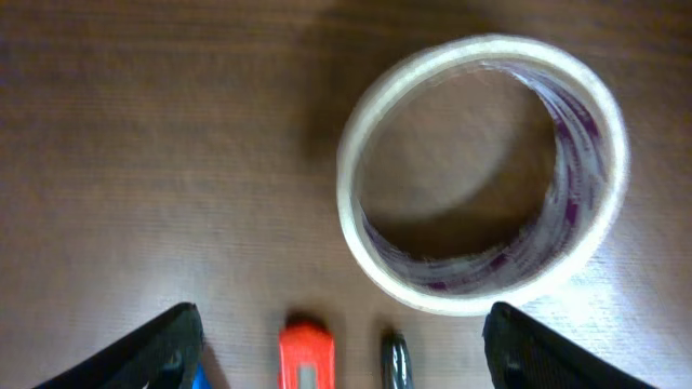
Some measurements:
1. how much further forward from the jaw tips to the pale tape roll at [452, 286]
Looks like 3.2 cm.
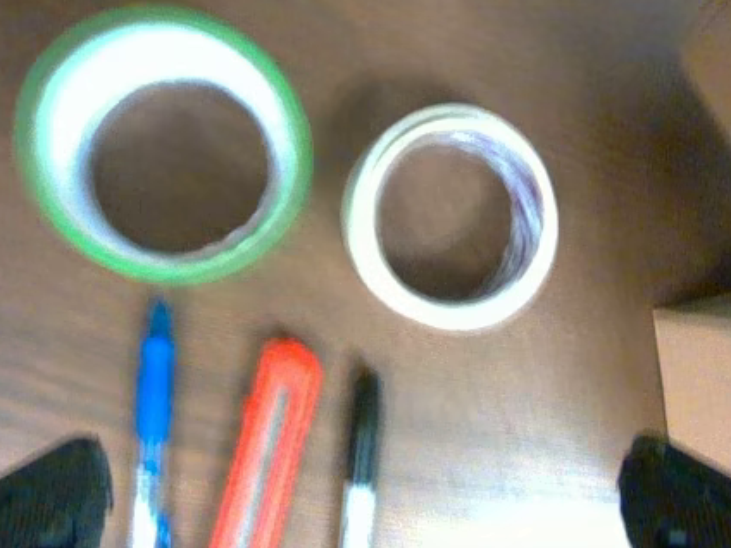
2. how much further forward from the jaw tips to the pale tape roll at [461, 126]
Looks like 18.0 cm.
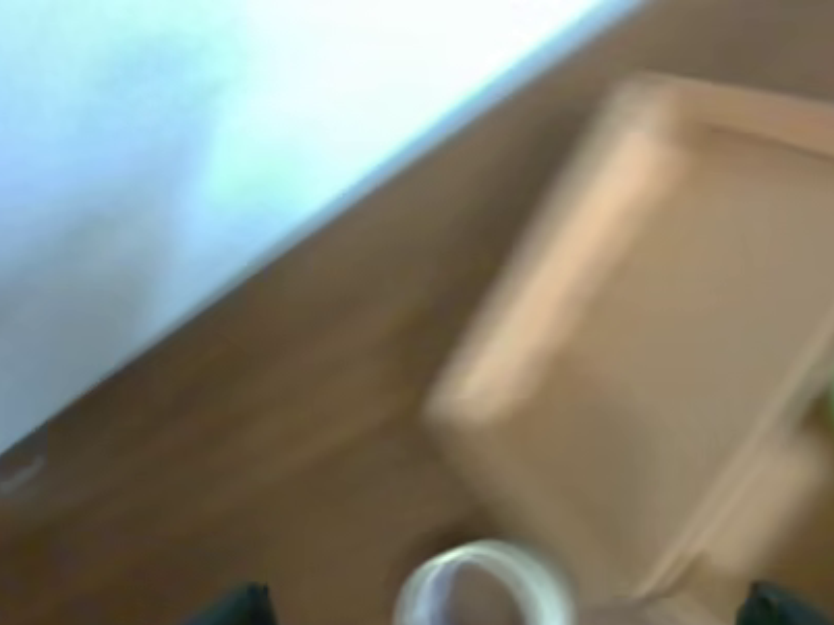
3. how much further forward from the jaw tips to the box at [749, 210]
Looks like 24.0 cm.
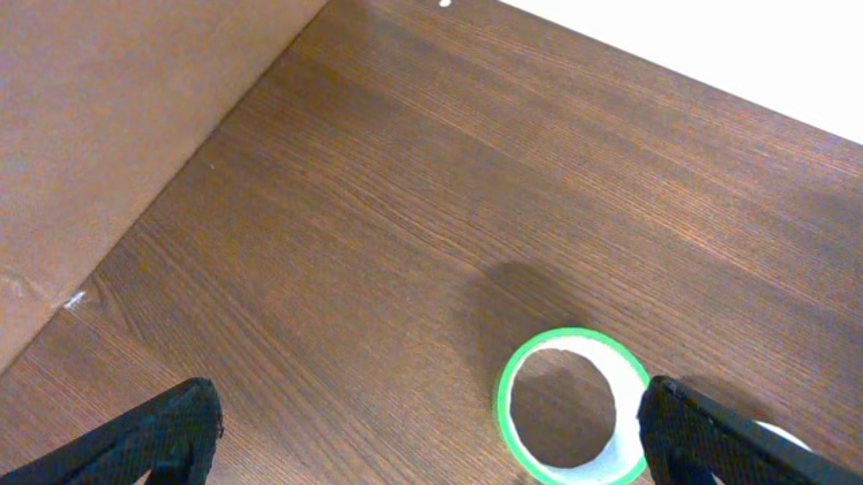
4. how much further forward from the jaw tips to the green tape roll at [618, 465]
Looks like 9.6 cm.
